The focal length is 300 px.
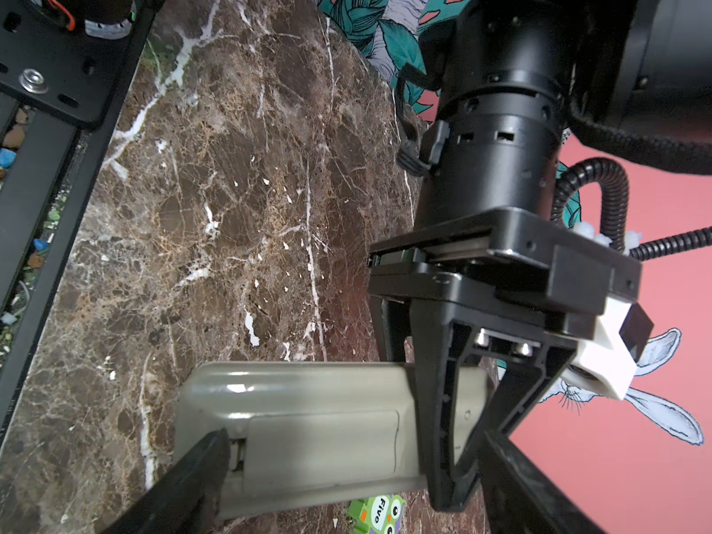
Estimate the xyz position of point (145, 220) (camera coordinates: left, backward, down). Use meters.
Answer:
(0.170, -0.240, -0.034)

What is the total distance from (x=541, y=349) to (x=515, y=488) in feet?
0.19

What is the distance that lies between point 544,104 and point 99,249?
0.28m

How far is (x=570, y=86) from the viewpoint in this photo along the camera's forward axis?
131 mm

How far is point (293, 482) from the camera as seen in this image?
99 millimetres

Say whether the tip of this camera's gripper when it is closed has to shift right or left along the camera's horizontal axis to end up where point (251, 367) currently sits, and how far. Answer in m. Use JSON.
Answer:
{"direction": "left", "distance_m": 0.034}

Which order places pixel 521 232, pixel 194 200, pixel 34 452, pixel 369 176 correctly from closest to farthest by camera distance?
pixel 521 232 < pixel 34 452 < pixel 194 200 < pixel 369 176

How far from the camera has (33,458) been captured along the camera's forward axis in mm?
169

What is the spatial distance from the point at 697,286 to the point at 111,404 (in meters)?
0.81

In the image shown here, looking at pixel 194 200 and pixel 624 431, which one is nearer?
pixel 194 200

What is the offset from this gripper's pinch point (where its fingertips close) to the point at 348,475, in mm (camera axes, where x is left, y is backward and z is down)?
(1, -13, 17)

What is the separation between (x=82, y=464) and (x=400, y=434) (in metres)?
0.21

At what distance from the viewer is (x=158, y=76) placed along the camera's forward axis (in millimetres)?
275

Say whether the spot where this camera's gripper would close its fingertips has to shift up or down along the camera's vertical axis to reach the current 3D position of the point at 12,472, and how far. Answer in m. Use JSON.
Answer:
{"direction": "down", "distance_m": 0.055}

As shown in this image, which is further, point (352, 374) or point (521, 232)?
point (352, 374)

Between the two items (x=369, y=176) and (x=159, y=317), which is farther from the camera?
(x=369, y=176)

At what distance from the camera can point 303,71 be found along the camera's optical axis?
41.7 cm

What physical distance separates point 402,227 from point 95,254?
399 mm

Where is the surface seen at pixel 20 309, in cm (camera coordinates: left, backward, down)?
(20.9, -18.2, 2.5)

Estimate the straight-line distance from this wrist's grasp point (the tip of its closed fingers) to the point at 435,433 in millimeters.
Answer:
37

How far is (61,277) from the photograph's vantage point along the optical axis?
19.8 cm

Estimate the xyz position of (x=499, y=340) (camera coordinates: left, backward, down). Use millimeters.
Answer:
(-55, -115, 27)

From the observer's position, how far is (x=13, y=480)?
16.2cm

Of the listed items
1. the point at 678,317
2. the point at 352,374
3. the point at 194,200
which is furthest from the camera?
the point at 678,317

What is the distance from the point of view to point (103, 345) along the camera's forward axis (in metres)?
0.20

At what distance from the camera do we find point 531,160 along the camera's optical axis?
0.12 metres

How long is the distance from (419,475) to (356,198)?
362 millimetres
